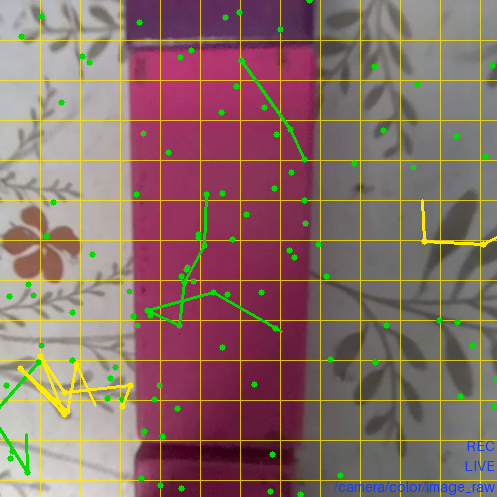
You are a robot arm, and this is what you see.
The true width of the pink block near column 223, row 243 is 2.8 centimetres.
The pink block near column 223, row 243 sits 7.7 centimetres from the camera.
